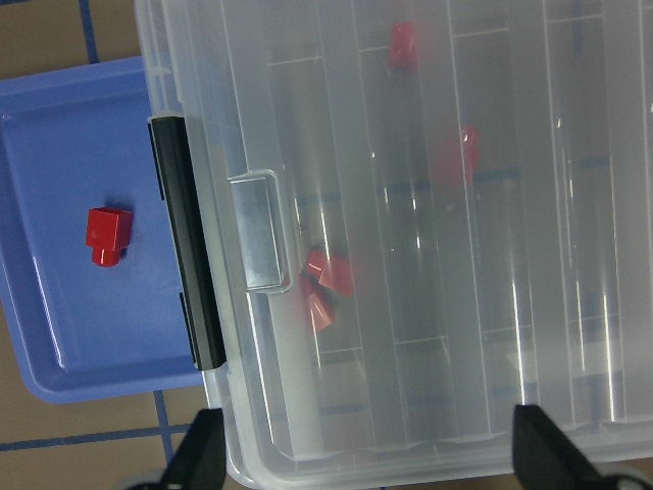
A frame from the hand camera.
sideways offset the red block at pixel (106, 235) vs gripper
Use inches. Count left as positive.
9.2
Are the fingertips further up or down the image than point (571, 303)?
Down.
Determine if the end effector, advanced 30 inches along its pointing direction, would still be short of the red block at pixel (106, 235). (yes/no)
No.
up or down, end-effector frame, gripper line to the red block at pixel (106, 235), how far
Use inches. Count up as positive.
1.3
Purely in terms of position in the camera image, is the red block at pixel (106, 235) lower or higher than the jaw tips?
Higher.
